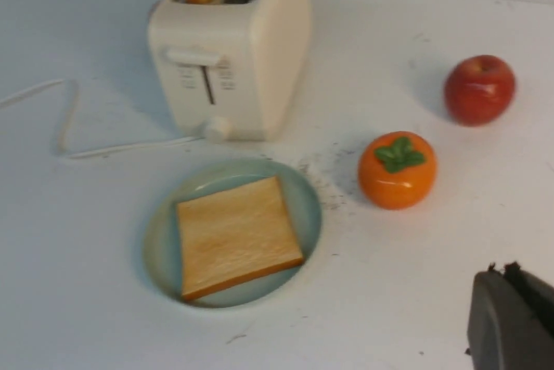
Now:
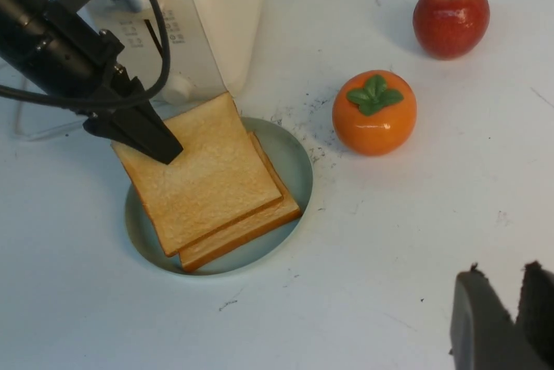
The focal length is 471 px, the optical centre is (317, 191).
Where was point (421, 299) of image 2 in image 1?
[420, 352]
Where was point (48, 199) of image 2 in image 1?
[82, 213]
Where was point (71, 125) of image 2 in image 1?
[114, 148]
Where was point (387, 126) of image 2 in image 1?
[408, 185]
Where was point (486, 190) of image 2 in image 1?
[496, 257]
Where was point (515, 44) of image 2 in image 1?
[538, 120]
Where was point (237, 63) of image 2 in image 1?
[274, 109]
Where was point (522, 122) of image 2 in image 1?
[537, 196]
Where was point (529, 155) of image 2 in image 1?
[541, 228]
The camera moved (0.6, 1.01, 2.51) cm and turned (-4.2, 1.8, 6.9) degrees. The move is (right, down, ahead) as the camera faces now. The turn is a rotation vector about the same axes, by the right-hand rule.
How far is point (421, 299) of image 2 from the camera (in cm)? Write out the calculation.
Same point in image 1: (420, 352)
Lens distortion: small
With the camera's turn undone = (420, 352) rotated by (4.2, -1.8, -6.9) degrees = (419, 301)
Shift in x = 419 - 421 = -2 px, too small to triangulate
Depth by eye ≈ 38.6 cm
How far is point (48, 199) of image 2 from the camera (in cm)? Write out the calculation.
Same point in image 1: (82, 213)
Lens distortion: small
With the camera's turn undone = (82, 213) rotated by (4.2, -1.8, -6.9) degrees = (66, 208)
Shift in x = 66 - 48 = 18 px
Pixels from centre = 66 - 317 = -251 px
Depth = (focal length * move right - pixels from centre * move ahead) / shift = (471 * 0.6 - (-251) * 2.51) / 18 = (282.6 - (-630.01)) / 18 = 912.61 / 18 = 50.7 cm
